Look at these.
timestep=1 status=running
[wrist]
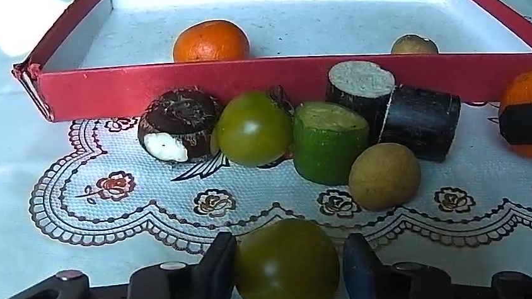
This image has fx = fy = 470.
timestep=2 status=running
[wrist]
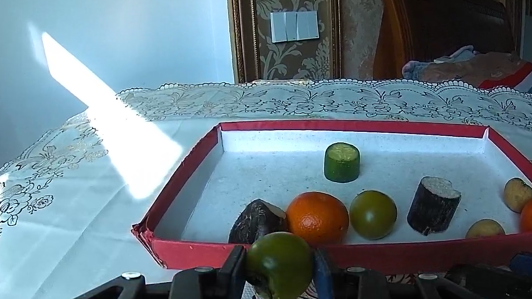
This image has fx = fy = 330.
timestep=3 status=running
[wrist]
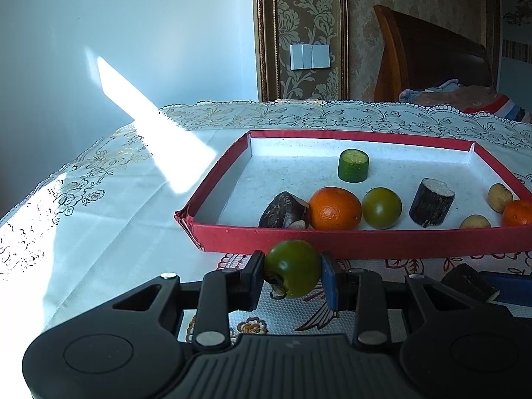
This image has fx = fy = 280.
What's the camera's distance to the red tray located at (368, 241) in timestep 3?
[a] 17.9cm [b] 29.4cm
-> [a] 17.9cm
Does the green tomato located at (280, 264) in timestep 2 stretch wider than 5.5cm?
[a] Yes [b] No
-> [b] No
